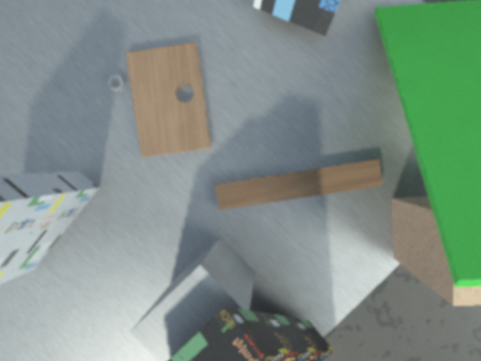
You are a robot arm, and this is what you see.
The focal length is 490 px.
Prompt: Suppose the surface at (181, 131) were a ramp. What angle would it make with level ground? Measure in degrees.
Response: About 0 deg

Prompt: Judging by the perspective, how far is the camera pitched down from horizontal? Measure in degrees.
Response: About 86 deg

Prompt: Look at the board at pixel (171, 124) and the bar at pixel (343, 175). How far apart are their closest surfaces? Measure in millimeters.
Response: About 24 millimetres

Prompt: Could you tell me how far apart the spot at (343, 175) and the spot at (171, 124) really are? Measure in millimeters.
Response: About 115 millimetres

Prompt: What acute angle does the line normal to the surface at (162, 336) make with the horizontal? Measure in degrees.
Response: About 90 deg

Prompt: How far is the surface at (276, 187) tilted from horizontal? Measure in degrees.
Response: About 0 deg

